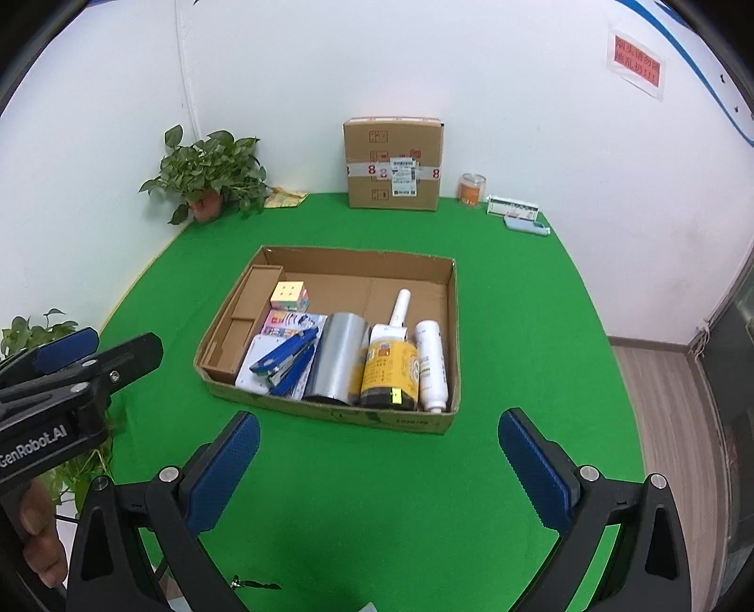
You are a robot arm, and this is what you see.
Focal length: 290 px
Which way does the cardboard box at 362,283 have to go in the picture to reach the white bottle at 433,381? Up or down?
down
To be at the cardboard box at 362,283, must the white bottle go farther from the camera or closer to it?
farther
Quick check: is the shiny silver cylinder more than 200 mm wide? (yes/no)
no
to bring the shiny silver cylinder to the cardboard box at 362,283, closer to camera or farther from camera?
farther
